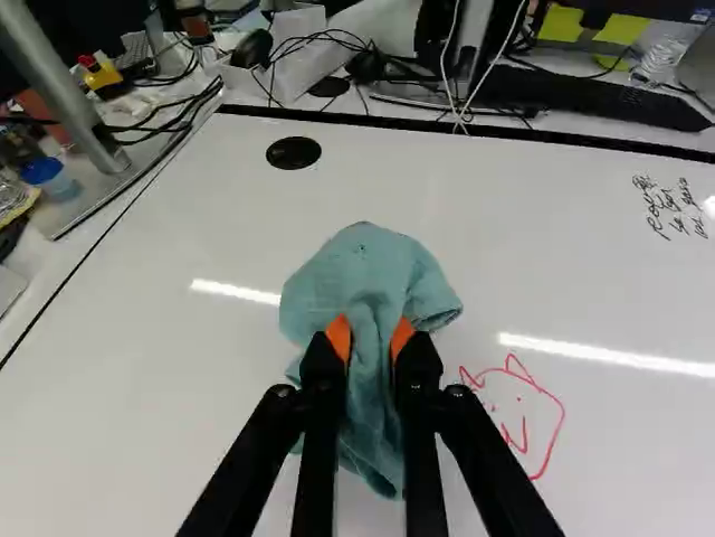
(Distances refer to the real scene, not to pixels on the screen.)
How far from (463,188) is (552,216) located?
12.4cm

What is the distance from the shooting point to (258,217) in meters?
0.352

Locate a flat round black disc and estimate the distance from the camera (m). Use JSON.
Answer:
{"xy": [295, 152], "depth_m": 0.426}

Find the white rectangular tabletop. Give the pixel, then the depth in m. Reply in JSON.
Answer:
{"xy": [169, 369], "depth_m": 0.247}

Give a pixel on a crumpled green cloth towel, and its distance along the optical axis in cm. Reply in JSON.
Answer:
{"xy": [364, 263], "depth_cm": 15.1}

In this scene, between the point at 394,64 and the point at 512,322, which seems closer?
the point at 512,322

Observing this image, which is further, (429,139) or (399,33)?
(399,33)

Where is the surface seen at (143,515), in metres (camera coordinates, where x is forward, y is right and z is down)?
(0.189, -0.166, 0.175)

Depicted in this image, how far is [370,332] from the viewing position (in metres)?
0.131

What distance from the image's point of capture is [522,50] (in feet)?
2.110

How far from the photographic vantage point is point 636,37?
0.475 metres

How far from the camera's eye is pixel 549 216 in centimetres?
35.7

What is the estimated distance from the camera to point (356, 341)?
13.1cm

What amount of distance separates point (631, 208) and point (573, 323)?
23.3 centimetres

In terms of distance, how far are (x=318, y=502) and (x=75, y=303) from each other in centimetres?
36.6

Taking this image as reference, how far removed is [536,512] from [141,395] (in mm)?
300

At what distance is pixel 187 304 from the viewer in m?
0.284

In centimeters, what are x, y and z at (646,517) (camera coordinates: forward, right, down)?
(18.8, 21.2, 18.2)

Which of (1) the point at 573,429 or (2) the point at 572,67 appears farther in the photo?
(2) the point at 572,67

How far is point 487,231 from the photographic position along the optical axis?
342mm
